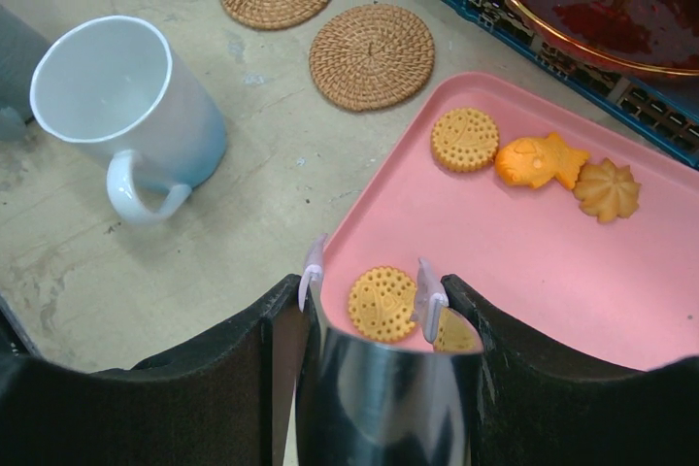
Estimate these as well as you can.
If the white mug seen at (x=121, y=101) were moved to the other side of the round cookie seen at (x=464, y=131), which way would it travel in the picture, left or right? right
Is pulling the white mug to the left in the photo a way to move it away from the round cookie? yes
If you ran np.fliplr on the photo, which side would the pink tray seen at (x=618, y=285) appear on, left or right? left
